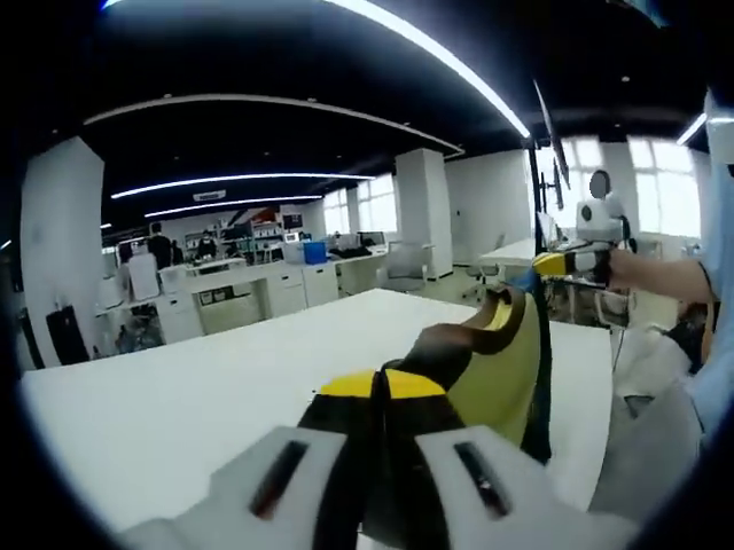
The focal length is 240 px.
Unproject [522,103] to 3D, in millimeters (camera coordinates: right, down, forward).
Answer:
(2104, -2400, 2422)

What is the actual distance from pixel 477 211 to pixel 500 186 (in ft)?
2.521

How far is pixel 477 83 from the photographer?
1.800m

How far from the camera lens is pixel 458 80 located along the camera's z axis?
2.154 metres

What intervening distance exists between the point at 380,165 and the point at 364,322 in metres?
5.198

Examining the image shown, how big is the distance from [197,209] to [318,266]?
4.936m

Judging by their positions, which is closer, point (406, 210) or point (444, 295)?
point (444, 295)

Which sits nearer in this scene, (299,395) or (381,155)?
(299,395)

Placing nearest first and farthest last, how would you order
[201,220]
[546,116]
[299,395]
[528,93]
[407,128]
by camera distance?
[299,395]
[546,116]
[528,93]
[407,128]
[201,220]

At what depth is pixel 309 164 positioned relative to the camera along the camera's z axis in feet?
15.186

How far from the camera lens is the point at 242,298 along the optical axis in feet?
12.758

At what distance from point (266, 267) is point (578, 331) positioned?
9.783 feet

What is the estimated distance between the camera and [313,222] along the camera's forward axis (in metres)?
5.968

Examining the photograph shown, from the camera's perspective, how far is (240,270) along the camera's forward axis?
104.87 inches

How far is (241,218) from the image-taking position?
5649mm

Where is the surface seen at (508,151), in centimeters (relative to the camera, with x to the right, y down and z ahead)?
(271.1, -241.9, 404.9)

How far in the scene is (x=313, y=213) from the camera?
5.943 meters
